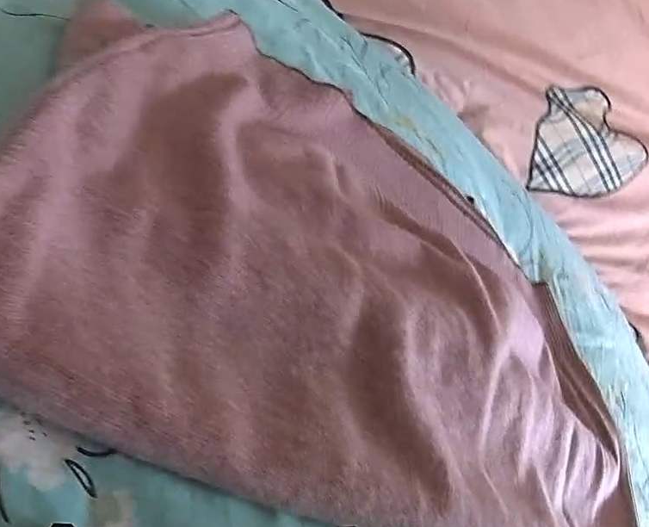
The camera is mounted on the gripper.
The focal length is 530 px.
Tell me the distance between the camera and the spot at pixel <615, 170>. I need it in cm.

67.4 cm

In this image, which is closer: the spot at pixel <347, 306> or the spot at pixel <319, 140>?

the spot at pixel <347, 306>

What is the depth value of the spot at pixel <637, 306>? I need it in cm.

79.5 cm

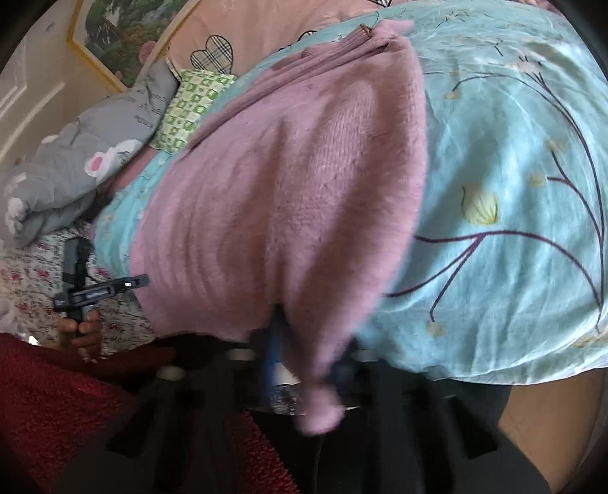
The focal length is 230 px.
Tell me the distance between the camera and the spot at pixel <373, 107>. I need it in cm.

9.8 cm

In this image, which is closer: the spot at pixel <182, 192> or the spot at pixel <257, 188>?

the spot at pixel <257, 188>

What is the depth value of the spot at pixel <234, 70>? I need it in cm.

62.9 cm

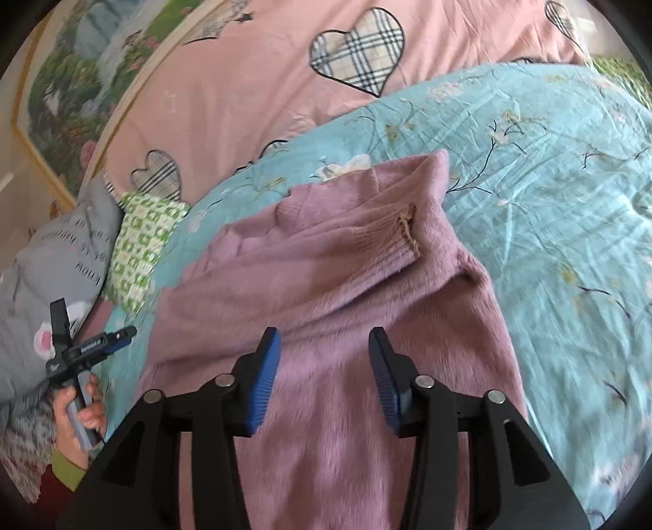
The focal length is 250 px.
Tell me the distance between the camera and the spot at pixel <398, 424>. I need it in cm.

6.5 cm

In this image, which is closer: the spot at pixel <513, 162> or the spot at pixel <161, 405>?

the spot at pixel <161, 405>

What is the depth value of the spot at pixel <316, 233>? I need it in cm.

27.8 cm

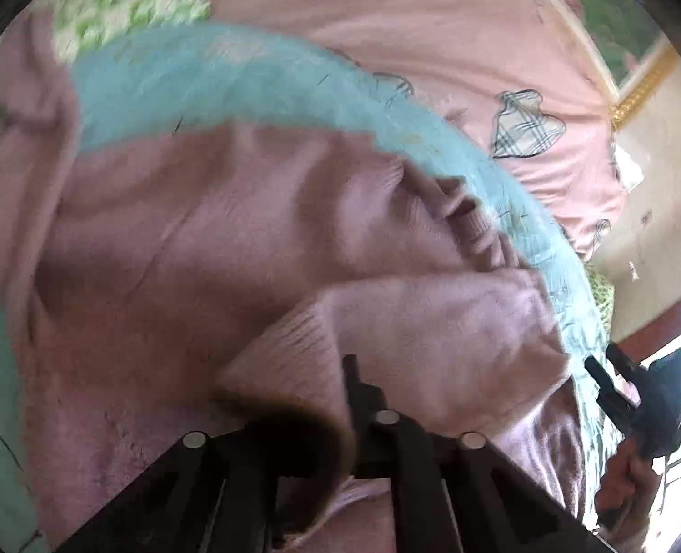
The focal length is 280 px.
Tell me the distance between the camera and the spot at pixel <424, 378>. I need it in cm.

16.4 cm

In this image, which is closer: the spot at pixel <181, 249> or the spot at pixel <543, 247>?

the spot at pixel <181, 249>

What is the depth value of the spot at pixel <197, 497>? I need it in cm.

4.6 cm

